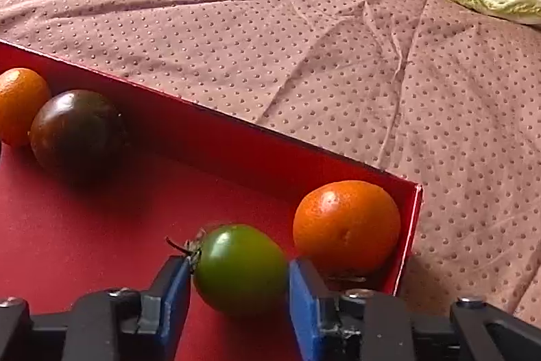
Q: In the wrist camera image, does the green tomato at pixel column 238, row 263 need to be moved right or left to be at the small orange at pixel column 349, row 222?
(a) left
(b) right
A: b
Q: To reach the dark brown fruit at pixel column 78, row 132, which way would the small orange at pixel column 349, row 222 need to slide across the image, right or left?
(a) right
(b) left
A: b
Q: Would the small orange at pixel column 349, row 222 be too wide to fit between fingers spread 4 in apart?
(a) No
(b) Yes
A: a
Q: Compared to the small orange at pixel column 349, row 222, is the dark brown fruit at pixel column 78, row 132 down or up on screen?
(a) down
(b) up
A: b
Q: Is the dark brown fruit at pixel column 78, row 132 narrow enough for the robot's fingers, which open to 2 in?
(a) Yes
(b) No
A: a
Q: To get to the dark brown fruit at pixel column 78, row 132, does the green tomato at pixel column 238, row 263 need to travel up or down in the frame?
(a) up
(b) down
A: a
